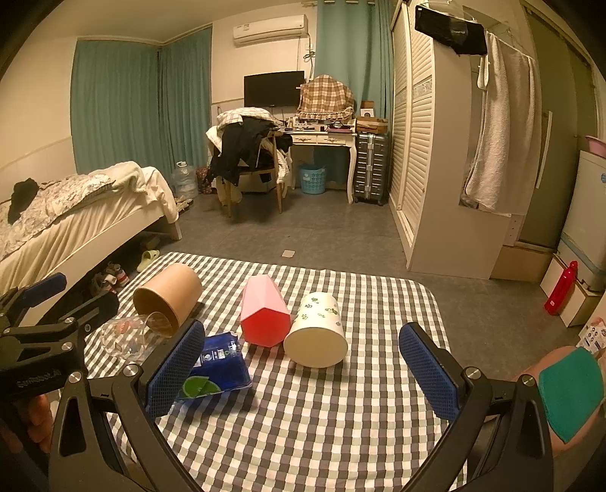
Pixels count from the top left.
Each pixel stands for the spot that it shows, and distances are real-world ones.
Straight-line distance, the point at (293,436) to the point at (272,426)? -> Roughly 2.5 centimetres
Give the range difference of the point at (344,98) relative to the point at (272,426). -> Roughly 185.3 centimetres
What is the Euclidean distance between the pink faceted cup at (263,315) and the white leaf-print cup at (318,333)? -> Roughly 7.1 centimetres
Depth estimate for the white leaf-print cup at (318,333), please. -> Roughly 23.9 centimetres
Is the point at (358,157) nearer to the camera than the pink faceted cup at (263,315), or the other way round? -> The pink faceted cup at (263,315)
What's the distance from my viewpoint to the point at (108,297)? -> Roughly 12.2 centimetres
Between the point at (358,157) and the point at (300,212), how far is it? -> Roughly 78.9 centimetres
